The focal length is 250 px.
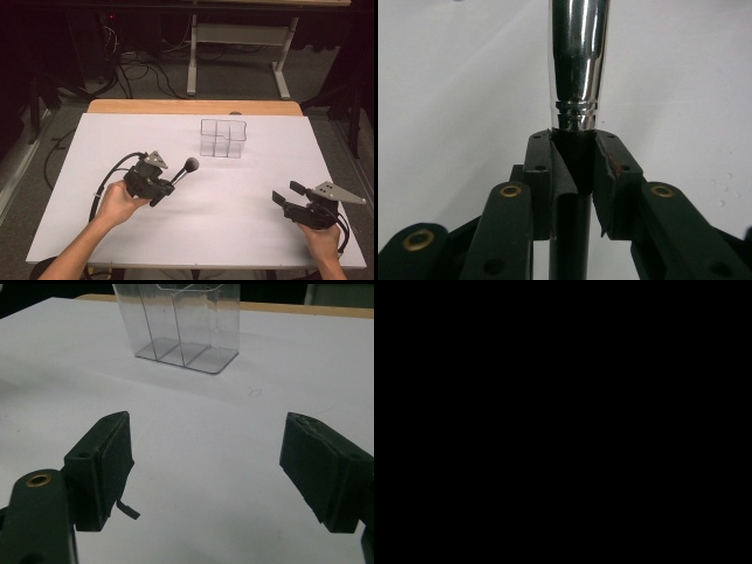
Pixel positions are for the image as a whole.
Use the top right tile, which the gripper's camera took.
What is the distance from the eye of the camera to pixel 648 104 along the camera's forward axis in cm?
20.8

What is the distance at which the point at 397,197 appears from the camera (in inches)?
6.13

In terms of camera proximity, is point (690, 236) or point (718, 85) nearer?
point (690, 236)

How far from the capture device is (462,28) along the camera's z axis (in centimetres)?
20.5

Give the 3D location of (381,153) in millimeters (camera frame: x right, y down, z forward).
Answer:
(-125, 9, 163)

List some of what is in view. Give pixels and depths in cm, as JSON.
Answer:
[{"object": "chrome ferrule", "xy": [578, 70], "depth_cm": 7.7}]

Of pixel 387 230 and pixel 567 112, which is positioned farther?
pixel 387 230

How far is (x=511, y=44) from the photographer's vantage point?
20.7 centimetres

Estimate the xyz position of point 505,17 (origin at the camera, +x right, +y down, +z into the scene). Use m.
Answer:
(-0.052, -0.105, 0.214)

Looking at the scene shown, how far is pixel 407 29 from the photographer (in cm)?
19.7

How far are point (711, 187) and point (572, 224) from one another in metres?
0.144

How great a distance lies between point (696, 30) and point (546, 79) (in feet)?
0.494

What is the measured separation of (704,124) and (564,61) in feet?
0.568

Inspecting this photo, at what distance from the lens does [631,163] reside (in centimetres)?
7.1

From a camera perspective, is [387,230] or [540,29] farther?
[540,29]

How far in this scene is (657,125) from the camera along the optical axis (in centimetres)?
20.3

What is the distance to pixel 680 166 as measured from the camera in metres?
0.194

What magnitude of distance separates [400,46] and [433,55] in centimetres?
2.8
